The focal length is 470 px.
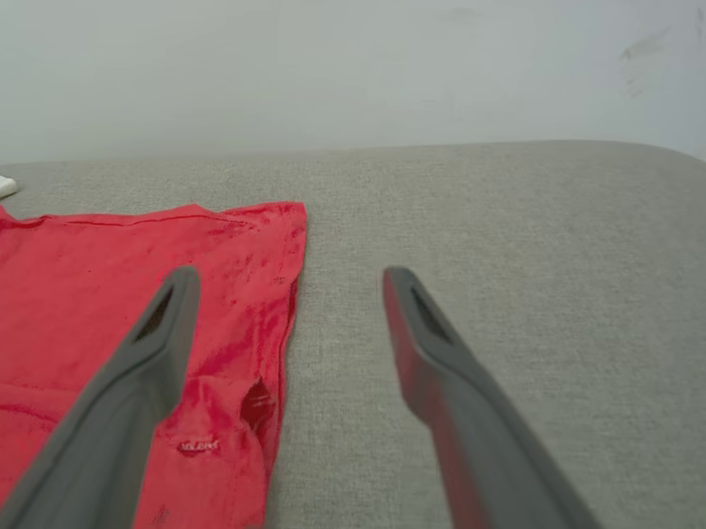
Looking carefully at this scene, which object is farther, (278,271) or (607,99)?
(607,99)

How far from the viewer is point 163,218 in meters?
0.321

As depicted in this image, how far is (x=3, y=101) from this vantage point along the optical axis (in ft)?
1.779

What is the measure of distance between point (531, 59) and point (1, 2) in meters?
0.620

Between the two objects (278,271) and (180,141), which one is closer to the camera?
(278,271)

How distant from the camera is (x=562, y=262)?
296mm

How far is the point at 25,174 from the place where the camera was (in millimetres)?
395

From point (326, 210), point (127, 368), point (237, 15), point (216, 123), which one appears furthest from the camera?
point (216, 123)

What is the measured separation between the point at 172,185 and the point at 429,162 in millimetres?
217

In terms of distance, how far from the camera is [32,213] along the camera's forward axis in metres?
0.332

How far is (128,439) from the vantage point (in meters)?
0.064

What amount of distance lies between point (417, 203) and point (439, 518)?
0.688 feet

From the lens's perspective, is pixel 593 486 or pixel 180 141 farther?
pixel 180 141

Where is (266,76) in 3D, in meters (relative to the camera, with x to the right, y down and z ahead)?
(-0.105, -0.230, 0.546)

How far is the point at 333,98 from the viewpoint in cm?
57.1

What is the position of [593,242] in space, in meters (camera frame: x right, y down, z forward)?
(0.150, -0.014, 0.313)

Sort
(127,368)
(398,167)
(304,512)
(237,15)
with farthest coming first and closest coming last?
(237,15)
(398,167)
(304,512)
(127,368)

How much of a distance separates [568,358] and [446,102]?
42.0cm

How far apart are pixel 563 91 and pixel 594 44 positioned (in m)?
0.056

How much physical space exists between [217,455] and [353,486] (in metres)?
0.059

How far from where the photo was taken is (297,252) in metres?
0.288

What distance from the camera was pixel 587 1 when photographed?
0.517 metres

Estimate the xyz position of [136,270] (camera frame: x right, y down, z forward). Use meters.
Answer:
(-0.138, 0.004, 0.278)
